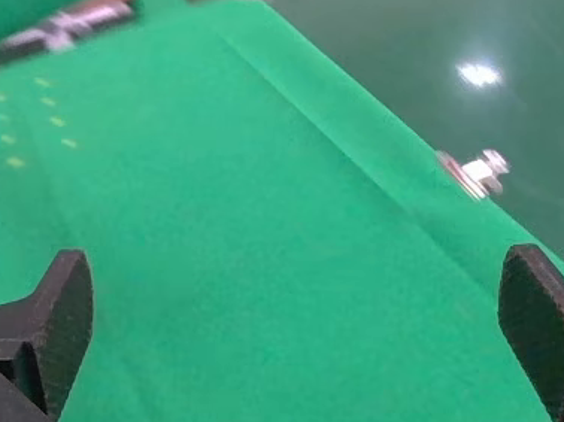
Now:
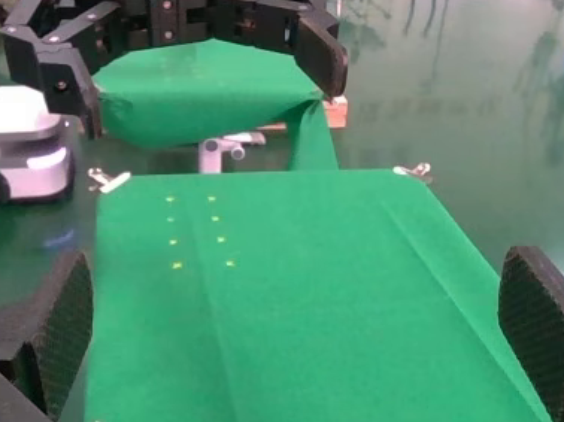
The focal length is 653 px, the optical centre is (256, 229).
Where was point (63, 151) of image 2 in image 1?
out of view
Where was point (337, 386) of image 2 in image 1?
[193, 231]
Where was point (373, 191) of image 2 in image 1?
[207, 23]
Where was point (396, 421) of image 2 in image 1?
[254, 245]
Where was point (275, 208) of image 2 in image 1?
[108, 71]
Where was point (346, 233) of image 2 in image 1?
[184, 74]
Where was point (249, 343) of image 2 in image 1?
[101, 216]
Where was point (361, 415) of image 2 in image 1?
[220, 251]
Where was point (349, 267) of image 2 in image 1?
[191, 109]
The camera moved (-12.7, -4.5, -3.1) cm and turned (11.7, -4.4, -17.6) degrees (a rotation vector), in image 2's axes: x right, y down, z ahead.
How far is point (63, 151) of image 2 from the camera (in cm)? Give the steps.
Match in image 1: out of view, so can't triangulate
Depth ≈ 209.5 cm
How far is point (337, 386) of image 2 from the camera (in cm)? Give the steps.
Match in image 1: (193, 231)
Lens distortion: small
Corrected for the turn = (193, 231) rotated by (-11.7, 4.4, 17.6) degrees = (224, 352)
Shift in x = 224 - 337 = -113 px
Pixels from centre = 224 - 256 = -32 px
Depth = (focal length × move right - pixels from centre × move ahead) / shift = (653 × (-12.7) - (-32) × (-3.1)) / (-113) = (-8293.1 - 99.2) / (-113) = -8392.3 / (-113) = 74.3 cm
